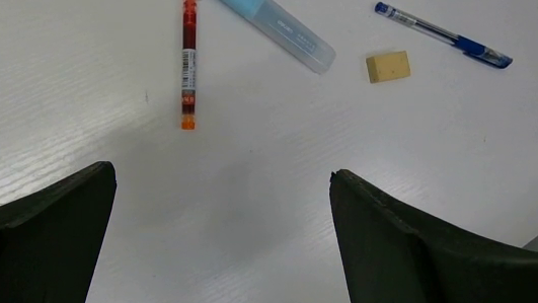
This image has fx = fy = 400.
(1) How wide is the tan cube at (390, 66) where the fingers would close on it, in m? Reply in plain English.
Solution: The real-world width of the tan cube at (390, 66) is close to 0.022 meters.
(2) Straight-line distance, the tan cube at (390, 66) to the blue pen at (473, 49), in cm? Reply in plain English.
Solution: The blue pen at (473, 49) lies at a distance from the tan cube at (390, 66) of about 9.5 centimeters.
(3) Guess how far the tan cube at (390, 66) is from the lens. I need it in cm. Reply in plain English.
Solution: The range from the camera to the tan cube at (390, 66) is 32.8 centimeters.
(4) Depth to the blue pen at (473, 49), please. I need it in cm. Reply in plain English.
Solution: The distance between the lens and the blue pen at (473, 49) is 35.8 centimeters.
